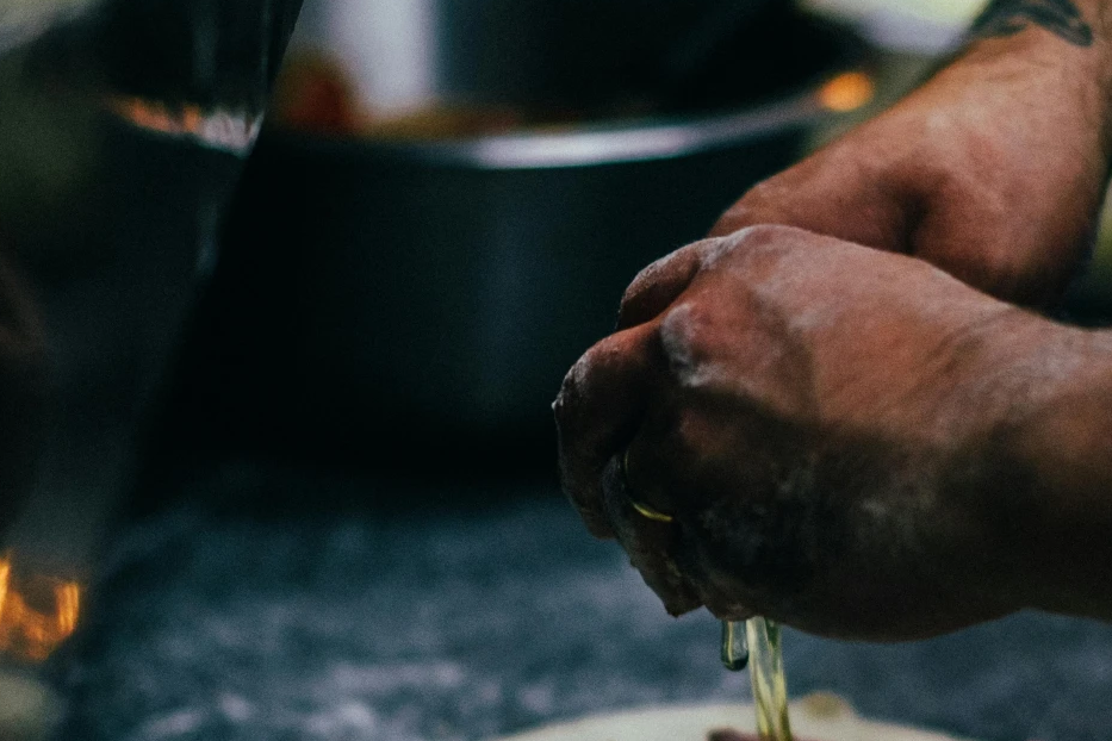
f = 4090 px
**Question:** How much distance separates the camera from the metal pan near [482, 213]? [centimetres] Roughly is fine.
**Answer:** 125 centimetres

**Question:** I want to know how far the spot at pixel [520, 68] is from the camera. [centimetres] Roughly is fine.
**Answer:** 143 centimetres

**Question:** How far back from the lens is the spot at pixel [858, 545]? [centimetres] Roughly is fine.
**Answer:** 93 centimetres

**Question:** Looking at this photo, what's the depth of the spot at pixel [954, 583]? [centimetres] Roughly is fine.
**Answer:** 92 centimetres

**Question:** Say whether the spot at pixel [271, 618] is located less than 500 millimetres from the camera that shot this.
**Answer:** No

